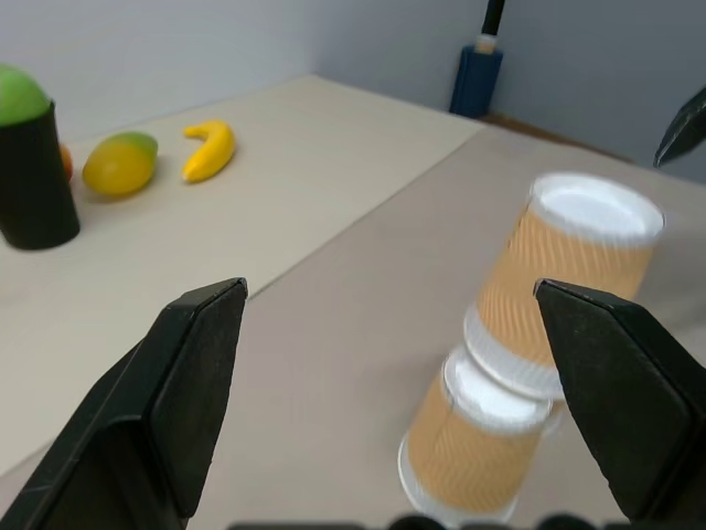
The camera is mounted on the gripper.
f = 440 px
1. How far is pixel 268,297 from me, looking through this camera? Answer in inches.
14.5
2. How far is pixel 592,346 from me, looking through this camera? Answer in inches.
3.2
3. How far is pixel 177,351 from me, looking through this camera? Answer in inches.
2.6
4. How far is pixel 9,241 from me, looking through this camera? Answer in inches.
15.2
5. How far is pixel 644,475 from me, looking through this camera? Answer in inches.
2.6
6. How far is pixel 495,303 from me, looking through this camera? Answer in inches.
7.6
